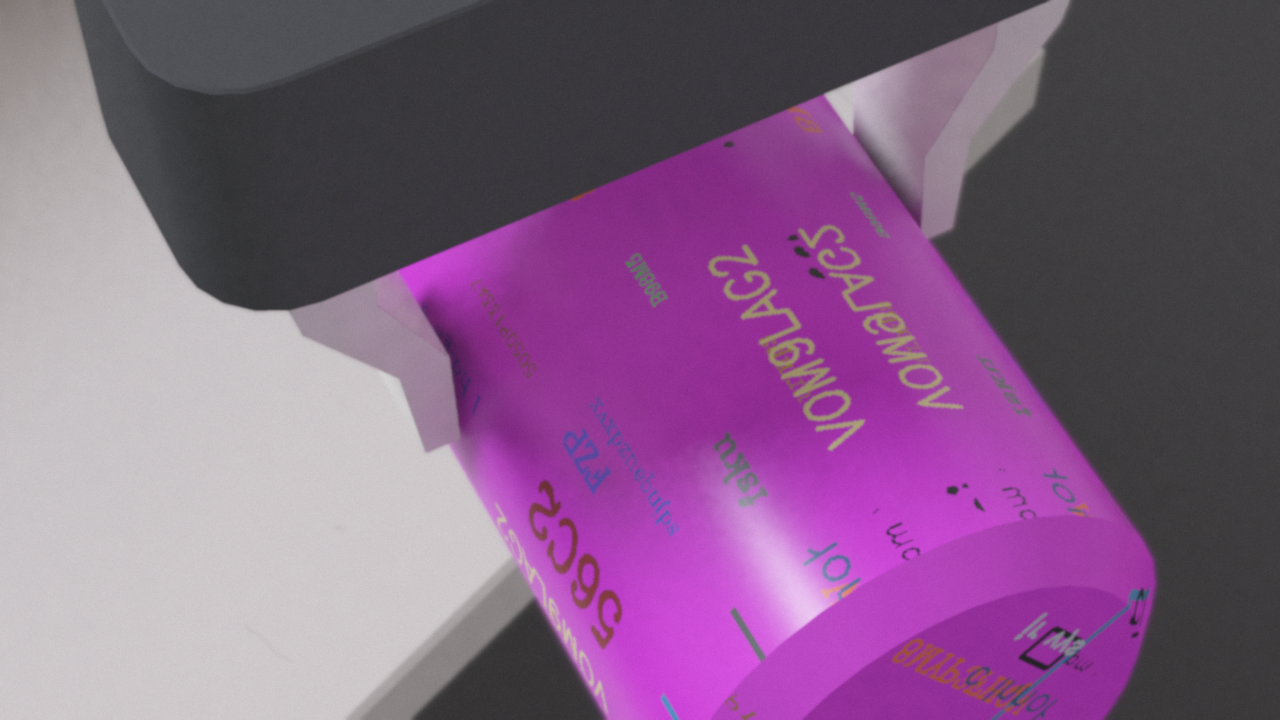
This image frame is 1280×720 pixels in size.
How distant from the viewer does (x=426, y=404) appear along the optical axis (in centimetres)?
45.1

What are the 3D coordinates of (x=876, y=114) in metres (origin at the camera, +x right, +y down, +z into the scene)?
(0.032, -0.033, 0.473)

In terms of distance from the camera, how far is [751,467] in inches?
16.62

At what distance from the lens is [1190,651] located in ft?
5.972

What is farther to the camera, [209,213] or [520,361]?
[520,361]

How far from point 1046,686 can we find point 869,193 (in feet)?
0.223

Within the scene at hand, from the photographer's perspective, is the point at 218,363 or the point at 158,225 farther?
the point at 218,363

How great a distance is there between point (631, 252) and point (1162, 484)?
1.457 m

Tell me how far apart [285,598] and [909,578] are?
447 millimetres

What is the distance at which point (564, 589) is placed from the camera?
44.2cm

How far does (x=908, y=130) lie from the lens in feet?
1.524

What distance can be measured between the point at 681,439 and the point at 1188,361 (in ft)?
4.949

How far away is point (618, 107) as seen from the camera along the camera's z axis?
1.314 ft

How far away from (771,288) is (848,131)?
46mm

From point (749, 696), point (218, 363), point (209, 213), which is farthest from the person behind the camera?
point (218, 363)

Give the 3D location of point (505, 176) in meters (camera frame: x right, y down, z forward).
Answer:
(-0.015, -0.021, 0.400)

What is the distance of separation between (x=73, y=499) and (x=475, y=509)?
9.8 cm

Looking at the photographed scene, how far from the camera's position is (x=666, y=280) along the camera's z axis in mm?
438

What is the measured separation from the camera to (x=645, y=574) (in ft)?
1.400

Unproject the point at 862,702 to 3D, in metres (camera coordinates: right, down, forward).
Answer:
(0.026, 0.041, 0.419)

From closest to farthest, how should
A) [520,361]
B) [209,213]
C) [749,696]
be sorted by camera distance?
[209,213]
[749,696]
[520,361]

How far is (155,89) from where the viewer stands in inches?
14.75
